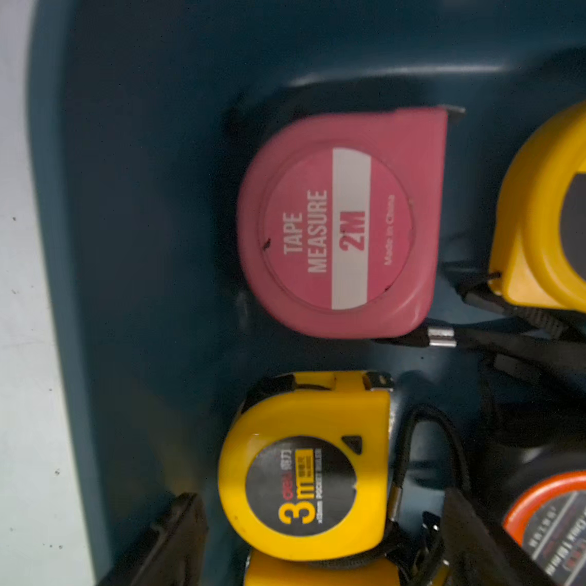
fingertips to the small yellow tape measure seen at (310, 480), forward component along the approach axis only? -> Approx. 0.6 cm.
